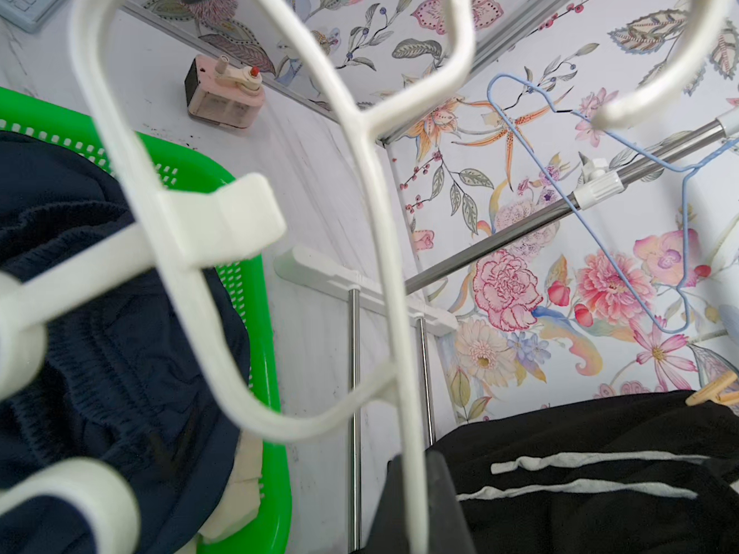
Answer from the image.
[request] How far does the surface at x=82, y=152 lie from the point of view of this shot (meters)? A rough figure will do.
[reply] The surface at x=82, y=152 sits about 0.34 meters away.
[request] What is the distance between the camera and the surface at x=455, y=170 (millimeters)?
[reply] The depth is 797 millimeters.
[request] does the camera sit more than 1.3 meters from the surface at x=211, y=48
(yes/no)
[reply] no
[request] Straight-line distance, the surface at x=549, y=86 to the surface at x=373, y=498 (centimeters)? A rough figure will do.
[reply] 72 centimeters
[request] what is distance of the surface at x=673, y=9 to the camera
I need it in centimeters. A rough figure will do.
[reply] 53 centimeters, roughly.
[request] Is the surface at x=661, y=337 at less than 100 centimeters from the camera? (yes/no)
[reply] yes
